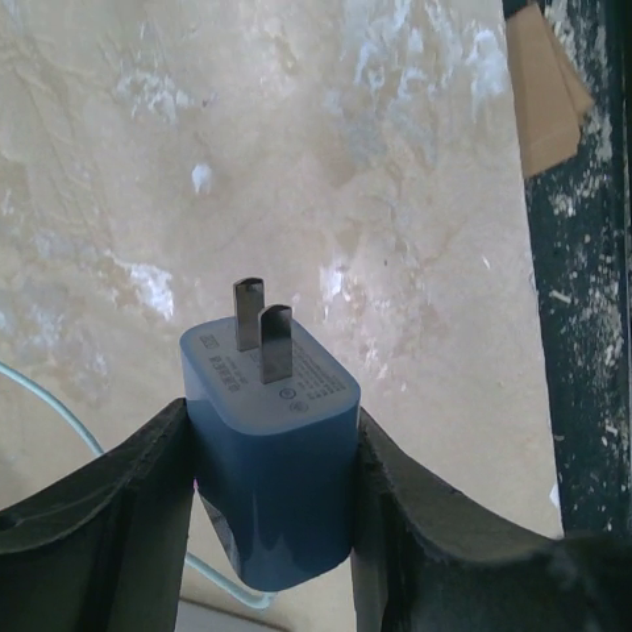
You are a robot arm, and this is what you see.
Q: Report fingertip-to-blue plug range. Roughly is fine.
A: Around 4 cm
